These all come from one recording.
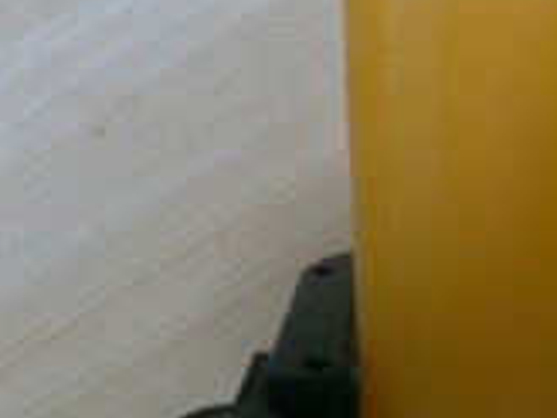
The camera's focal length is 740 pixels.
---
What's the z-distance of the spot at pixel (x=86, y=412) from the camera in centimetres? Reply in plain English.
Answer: Seen from the camera, the spot at pixel (x=86, y=412) lies at a depth of 19 cm.
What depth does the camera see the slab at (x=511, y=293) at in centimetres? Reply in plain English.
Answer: The slab at (x=511, y=293) has a depth from the camera of 7 cm.
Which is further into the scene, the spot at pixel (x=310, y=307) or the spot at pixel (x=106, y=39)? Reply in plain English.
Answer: As for the spot at pixel (x=310, y=307) and the spot at pixel (x=106, y=39), the farther away is the spot at pixel (x=106, y=39).
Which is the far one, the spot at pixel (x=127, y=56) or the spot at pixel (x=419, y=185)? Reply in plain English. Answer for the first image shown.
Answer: Of the spot at pixel (x=127, y=56) and the spot at pixel (x=419, y=185), the one sitting further away is the spot at pixel (x=127, y=56).
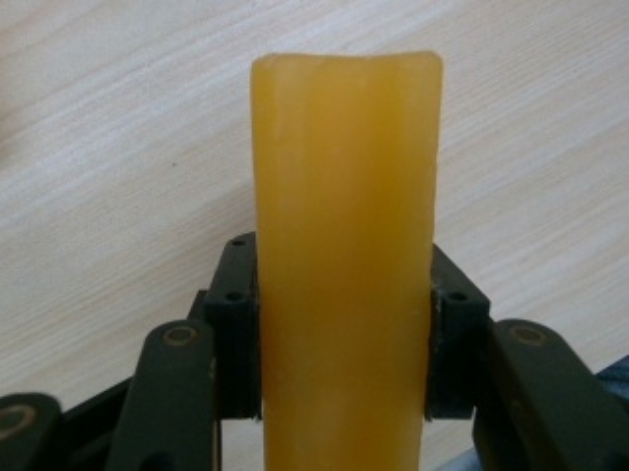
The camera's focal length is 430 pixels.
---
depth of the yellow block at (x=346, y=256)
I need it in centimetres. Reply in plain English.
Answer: In this image, the depth of the yellow block at (x=346, y=256) is roughly 7 cm.
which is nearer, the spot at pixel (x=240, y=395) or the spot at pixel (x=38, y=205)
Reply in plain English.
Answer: In this photo, of the spot at pixel (x=240, y=395) and the spot at pixel (x=38, y=205), the one closer to the camera is the spot at pixel (x=240, y=395).
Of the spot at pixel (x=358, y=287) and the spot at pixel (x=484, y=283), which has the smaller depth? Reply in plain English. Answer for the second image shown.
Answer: Between the spot at pixel (x=484, y=283) and the spot at pixel (x=358, y=287), the nearer to the camera turns out to be the spot at pixel (x=358, y=287).
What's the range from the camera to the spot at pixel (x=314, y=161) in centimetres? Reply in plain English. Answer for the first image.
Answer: Looking through the camera, the spot at pixel (x=314, y=161) is about 18 cm away.
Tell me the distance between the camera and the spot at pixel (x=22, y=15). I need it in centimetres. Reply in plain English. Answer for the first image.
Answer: The spot at pixel (x=22, y=15) sits 18 cm from the camera.
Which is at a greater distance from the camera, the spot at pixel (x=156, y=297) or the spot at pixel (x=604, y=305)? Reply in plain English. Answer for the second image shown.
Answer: As for the spot at pixel (x=156, y=297) and the spot at pixel (x=604, y=305), the farther away is the spot at pixel (x=604, y=305).
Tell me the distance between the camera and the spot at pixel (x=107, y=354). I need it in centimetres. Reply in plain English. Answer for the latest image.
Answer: Looking through the camera, the spot at pixel (x=107, y=354) is about 18 cm away.
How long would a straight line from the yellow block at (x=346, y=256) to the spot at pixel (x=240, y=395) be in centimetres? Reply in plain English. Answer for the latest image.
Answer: The estimated distance from the spot at pixel (x=240, y=395) to the yellow block at (x=346, y=256) is 3 cm.
